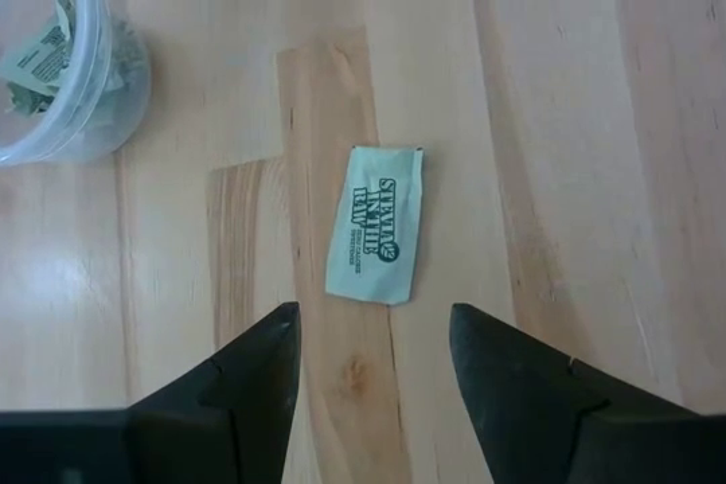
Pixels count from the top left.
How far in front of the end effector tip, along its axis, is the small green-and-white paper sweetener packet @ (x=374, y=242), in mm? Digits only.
68
